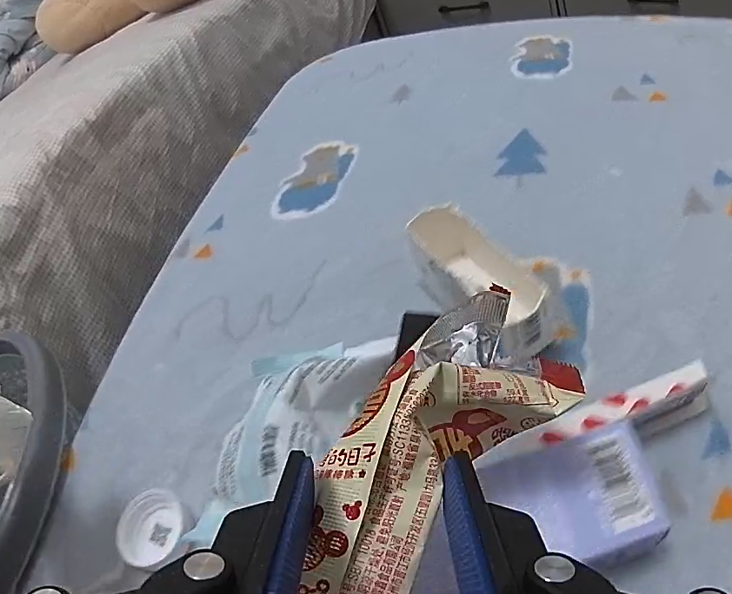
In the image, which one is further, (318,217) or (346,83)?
(346,83)

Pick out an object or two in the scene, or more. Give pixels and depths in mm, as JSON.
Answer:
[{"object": "red-and-cream snack wrapper", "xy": [378, 517], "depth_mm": 112}]

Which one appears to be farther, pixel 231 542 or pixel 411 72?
pixel 411 72

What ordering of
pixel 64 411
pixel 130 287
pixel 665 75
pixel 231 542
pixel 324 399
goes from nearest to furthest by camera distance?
pixel 231 542, pixel 324 399, pixel 64 411, pixel 665 75, pixel 130 287

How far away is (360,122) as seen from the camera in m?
0.419

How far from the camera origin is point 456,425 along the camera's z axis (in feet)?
0.419

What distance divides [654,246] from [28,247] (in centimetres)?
60.5

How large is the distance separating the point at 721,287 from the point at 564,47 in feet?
0.967

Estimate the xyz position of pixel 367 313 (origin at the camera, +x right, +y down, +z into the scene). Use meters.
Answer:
(0.001, 0.008, 0.278)

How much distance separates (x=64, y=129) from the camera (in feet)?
1.877

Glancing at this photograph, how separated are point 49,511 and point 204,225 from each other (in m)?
0.231

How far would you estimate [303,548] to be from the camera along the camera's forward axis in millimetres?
98

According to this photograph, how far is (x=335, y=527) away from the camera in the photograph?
110 mm

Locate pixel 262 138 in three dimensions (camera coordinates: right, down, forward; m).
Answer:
(-0.091, -0.142, 0.455)

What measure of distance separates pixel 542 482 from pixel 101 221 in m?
0.616

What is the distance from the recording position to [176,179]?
719 mm

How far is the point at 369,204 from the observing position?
0.339 meters

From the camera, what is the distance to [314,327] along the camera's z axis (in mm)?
284
